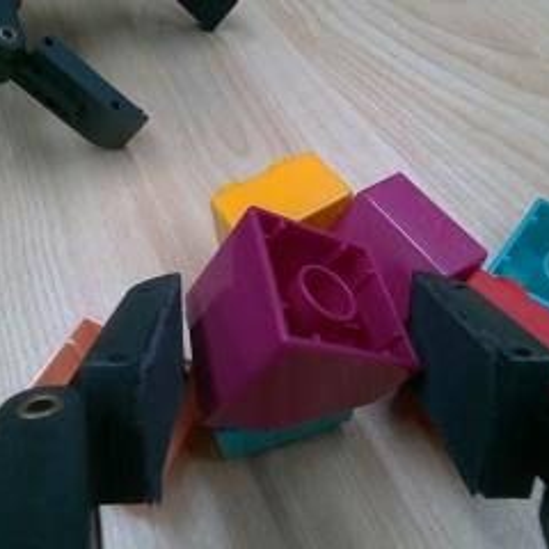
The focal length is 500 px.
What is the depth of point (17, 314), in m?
0.15
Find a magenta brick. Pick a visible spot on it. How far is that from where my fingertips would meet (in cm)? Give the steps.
Where the fingertips would meet: at (294, 303), depth ≈ 11.2 cm
Magenta brick: at (261, 348), depth ≈ 7.1 cm
Ahead = object depth − fingertip depth = 7.1 − 11.2 = -4.1 cm
Right of the fingertips ≈ -0.8 cm
Down from the fingertips ≈ 0.4 cm
Distance = √(ahead² + right² + down²) = √((-4.1)² + (-0.8)² + 0.4²) = 4.2 cm
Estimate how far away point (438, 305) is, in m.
0.08
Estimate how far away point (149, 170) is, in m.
0.18
